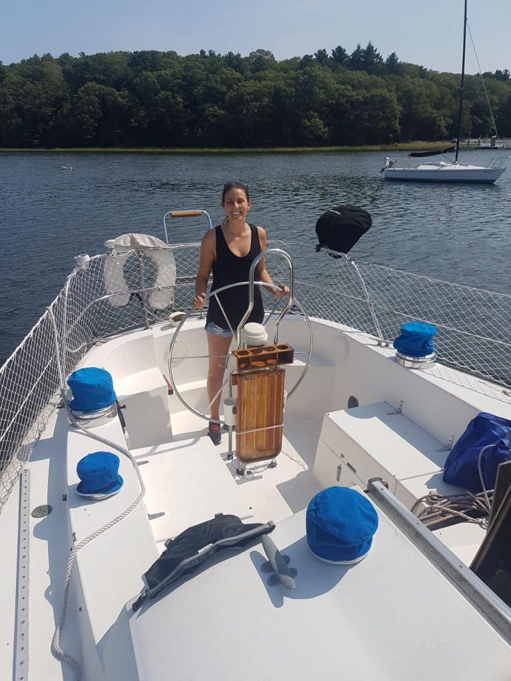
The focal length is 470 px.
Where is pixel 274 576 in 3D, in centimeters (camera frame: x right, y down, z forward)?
(4, 54, 107)

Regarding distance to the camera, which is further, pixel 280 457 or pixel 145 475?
pixel 280 457

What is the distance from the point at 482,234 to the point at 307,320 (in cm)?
1350

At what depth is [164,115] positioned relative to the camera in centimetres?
4356

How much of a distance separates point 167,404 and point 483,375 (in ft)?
6.07

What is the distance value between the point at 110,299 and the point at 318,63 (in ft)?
212

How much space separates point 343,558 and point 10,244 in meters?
12.7

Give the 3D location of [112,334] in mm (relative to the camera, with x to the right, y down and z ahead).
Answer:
(-970, -43, 3154)

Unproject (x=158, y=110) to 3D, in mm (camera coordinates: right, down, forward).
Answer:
(-9077, -21616, 43719)

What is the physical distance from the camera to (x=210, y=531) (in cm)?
119

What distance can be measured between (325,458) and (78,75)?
183 ft

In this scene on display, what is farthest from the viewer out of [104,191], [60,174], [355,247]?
[60,174]

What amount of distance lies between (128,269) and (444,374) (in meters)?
2.69

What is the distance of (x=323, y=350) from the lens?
3.24 metres

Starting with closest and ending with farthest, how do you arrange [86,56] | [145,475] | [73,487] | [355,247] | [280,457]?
[73,487] < [145,475] < [280,457] < [355,247] < [86,56]

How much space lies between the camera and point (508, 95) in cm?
5581

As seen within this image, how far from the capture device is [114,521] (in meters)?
1.51

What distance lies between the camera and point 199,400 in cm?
335

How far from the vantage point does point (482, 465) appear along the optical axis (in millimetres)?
1758

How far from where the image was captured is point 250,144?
43062mm

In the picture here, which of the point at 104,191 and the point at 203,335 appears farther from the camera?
the point at 104,191

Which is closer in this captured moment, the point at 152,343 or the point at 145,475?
the point at 145,475

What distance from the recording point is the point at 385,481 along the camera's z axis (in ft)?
6.81
